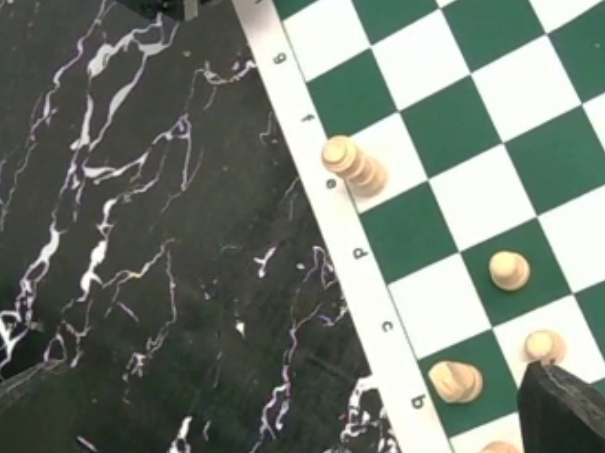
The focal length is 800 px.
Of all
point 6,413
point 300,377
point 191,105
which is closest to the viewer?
point 6,413

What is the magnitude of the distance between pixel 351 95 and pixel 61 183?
6.97 inches

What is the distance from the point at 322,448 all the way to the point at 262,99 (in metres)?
0.176

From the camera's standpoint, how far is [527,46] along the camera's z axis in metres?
0.356

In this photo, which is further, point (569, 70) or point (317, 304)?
point (317, 304)

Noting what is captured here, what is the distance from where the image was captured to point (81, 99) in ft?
1.509

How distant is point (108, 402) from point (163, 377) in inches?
1.42

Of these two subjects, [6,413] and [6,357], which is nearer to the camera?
[6,413]

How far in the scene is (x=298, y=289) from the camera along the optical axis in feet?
1.252

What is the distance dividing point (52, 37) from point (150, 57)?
0.073 metres

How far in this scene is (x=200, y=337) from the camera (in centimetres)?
39.9

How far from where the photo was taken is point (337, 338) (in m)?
0.368

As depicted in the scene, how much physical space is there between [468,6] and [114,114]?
0.200 metres

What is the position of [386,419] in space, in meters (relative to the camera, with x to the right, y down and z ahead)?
(0.038, 0.087, 0.351)

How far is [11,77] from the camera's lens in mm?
485

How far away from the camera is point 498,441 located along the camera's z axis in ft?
1.079

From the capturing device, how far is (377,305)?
1.188 ft

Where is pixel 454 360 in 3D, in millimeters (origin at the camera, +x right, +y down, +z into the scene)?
(67, 59, 342)

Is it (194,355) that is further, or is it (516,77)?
(194,355)

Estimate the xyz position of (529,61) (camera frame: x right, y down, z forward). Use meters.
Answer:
(0.101, -0.073, 0.354)

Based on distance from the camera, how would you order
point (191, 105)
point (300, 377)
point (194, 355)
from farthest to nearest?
point (191, 105), point (194, 355), point (300, 377)

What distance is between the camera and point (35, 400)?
129 mm

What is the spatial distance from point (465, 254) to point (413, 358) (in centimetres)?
5.2
